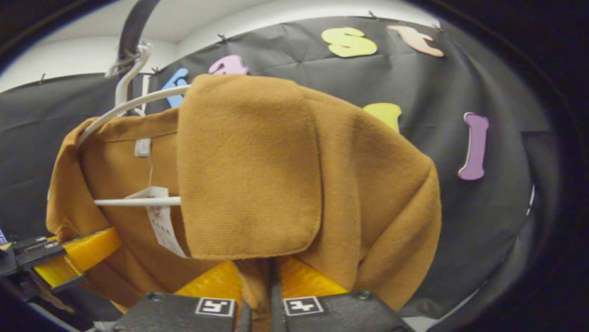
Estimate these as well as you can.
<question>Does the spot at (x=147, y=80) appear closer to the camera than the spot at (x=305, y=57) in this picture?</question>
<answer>No.</answer>
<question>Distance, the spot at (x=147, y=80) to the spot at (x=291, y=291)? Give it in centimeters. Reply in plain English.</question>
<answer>approx 136.7 centimeters</answer>
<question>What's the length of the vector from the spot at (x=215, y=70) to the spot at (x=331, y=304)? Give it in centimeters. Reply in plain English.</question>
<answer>It comes to 90.4 centimeters.</answer>
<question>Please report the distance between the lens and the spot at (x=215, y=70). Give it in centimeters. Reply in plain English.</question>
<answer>About 68.0 centimeters.</answer>
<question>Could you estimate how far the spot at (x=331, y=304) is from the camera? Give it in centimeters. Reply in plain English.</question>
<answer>Its depth is about 6.0 centimeters.</answer>
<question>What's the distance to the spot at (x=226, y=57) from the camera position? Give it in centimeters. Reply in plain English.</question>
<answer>About 65.0 centimeters from the camera.</answer>
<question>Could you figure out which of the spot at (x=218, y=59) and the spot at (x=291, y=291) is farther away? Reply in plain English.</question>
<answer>The farther one is the spot at (x=218, y=59).</answer>
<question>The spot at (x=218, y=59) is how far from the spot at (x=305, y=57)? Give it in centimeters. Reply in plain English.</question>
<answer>Roughly 39.1 centimeters.</answer>
